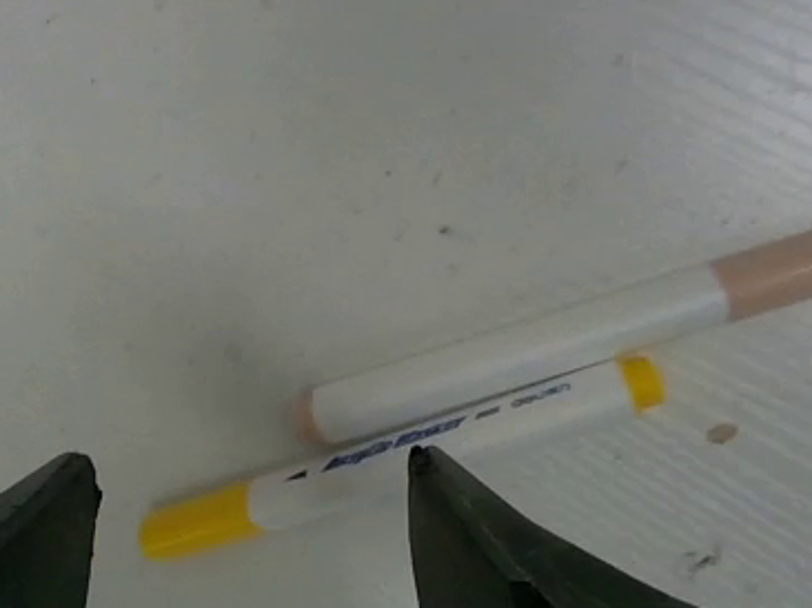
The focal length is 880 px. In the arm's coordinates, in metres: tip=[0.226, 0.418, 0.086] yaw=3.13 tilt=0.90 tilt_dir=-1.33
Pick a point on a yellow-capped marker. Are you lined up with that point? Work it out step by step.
Yellow-capped marker: at (391, 458)
Where the gripper would land if it went straight down: (330, 435)
Gap right in the picture ≈ 0.014 m
Gap up in the picture ≈ -0.005 m
Picture right, in the arm's axes = (cos(yaw), sin(yaw)) = (cos(3.13), sin(3.13)) = (-1.000, 0.012)
Picture up, in the arm's axes = (-sin(yaw), cos(yaw)) = (-0.012, -1.000)
Move = gap right × picture right + gap up × picture up = 0.014 × (-1.000, 0.012) + (-0.005) × (-0.012, -1.000) = (-0.014, 0.005) m
Goal = tip + move = (0.226, 0.418) + (-0.014, 0.005) = (0.212, 0.423) m
Distance to move = √((-0.014)² + 0.005²) = 0.015 m
Lined up (within 0.02 m)? 0.015 < 0.02, so yes
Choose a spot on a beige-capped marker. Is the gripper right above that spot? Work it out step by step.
Beige-capped marker: at (597, 331)
Where the gripper would land if it went straight down: (330, 435)
Gap right in the picture ≈ 0.058 m
Gap up in the picture ≈ 0.023 m
Picture right, in the arm's axes = (cos(yaw), sin(yaw)) = (cos(3.13), sin(3.13)) = (-1.000, 0.012)
Picture up, in the arm's axes = (-sin(yaw), cos(yaw)) = (-0.012, -1.000)
Move = gap right × picture right + gap up × picture up = 0.058 × (-1.000, 0.012) + 0.023 × (-0.012, -1.000) = (-0.058, -0.022) m
Goal = tip + move = (0.226, 0.418) + (-0.058, -0.022) = (0.168, 0.396) m
Distance to move = √((-0.058)² + (-0.022)²) = 0.062 m
Lined up (within 0.02 m)? 0.062 ≥ 0.02, so no
